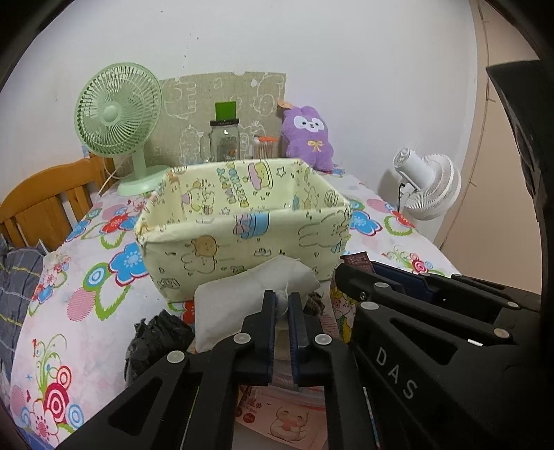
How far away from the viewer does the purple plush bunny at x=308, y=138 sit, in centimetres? Approximately 51.2 centimetres.
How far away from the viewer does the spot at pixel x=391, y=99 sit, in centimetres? Approximately 58.7 centimetres.
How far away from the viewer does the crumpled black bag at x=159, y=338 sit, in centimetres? Approximately 13.9 centimetres.
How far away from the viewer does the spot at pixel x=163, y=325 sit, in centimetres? Approximately 15.4 centimetres.
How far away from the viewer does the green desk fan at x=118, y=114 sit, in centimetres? Approximately 26.6 centimetres.
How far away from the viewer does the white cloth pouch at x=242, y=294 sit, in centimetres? Approximately 14.3 centimetres.
